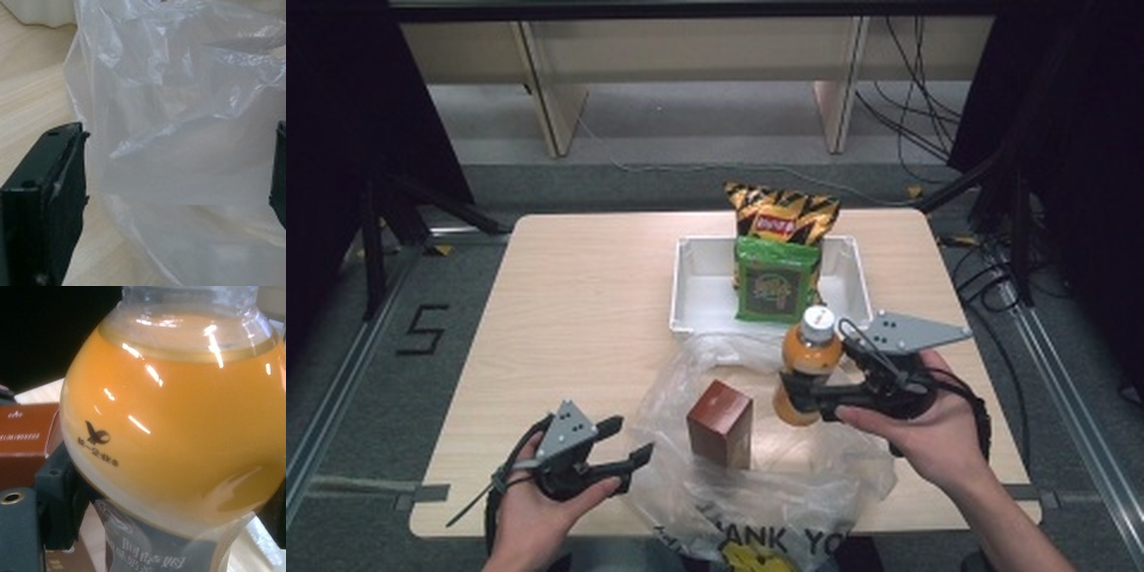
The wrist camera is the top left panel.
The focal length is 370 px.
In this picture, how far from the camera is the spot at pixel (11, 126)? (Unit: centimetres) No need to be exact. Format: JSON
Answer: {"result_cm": 21}
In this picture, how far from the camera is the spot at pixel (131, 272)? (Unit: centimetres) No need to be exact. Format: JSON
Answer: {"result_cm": 17}
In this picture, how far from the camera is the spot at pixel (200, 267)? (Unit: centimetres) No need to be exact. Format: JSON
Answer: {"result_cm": 16}
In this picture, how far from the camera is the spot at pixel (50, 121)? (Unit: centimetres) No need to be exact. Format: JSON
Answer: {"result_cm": 22}
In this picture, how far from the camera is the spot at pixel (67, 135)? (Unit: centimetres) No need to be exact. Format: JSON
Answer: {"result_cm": 9}
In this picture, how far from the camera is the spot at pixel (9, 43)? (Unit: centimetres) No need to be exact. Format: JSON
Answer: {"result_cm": 25}
